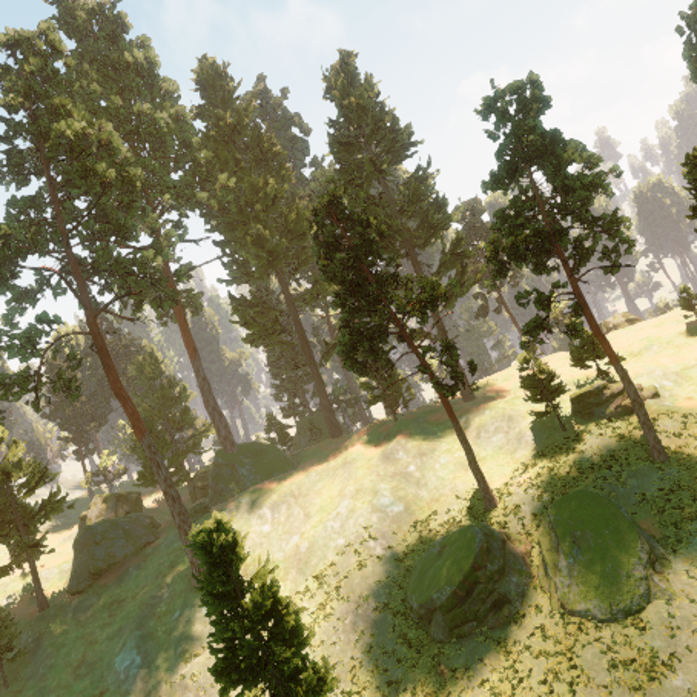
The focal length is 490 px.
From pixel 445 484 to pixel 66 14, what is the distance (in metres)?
61.1

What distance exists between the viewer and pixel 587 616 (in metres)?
25.5

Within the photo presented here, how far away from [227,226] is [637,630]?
48161mm

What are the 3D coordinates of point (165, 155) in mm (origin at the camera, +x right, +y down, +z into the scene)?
(-20851, -21897, 52195)

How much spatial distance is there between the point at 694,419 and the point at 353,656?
25262 mm

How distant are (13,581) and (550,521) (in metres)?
50.0

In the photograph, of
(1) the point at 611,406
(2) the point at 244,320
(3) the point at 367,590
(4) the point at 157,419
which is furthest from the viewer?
(4) the point at 157,419

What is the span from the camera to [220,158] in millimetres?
56601

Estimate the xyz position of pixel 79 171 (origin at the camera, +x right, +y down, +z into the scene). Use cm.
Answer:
(-2014, -1326, 3374)

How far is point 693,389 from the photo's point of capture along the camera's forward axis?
36940mm

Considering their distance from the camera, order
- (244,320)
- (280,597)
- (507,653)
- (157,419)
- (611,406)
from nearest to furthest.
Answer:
(280,597) → (507,653) → (611,406) → (244,320) → (157,419)

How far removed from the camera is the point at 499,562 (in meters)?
28.7

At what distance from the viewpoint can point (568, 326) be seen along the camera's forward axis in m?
30.4

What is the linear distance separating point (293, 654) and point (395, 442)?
26.9 meters

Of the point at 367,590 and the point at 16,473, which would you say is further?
the point at 16,473

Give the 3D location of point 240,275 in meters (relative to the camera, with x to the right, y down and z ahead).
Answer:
(-13.59, -9.16, 59.24)

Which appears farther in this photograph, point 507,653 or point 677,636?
point 507,653

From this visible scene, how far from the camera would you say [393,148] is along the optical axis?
53.2m

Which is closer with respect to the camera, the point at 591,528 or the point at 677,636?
the point at 677,636

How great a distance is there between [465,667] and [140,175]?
42.8m

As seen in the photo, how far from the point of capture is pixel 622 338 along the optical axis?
52.2 meters

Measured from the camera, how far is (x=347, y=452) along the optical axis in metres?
48.4

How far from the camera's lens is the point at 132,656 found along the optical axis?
111 feet
